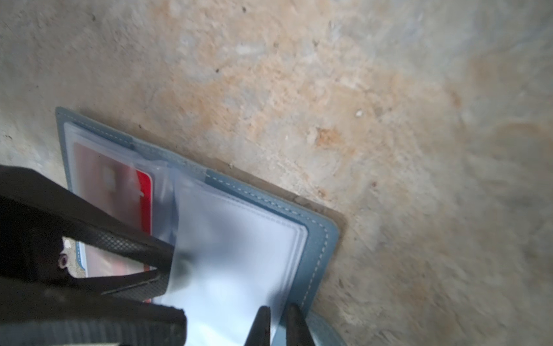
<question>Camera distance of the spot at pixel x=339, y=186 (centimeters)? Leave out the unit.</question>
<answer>8.0</answer>
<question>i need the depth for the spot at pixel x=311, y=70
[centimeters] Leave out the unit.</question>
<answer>7.7</answer>
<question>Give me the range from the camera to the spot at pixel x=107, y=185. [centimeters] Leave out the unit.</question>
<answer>11.3</answer>
